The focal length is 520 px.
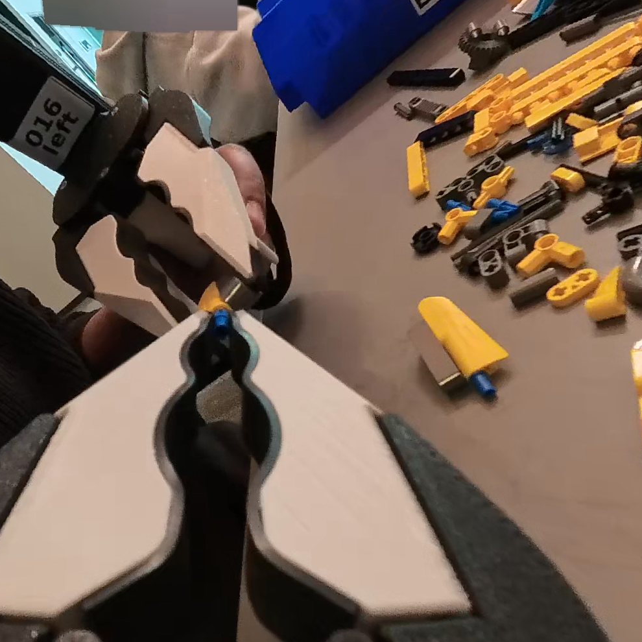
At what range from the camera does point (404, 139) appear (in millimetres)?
376

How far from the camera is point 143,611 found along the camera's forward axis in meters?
0.063

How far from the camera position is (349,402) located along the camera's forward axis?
0.101m

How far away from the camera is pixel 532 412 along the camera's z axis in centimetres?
17.4

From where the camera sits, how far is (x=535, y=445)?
0.164 meters

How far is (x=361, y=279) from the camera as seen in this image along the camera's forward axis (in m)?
0.288

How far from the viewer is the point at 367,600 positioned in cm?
6.5

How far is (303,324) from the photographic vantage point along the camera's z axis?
0.294m

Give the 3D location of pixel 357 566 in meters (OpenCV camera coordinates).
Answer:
(0.004, 0.033, 0.069)

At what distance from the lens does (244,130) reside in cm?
96.2
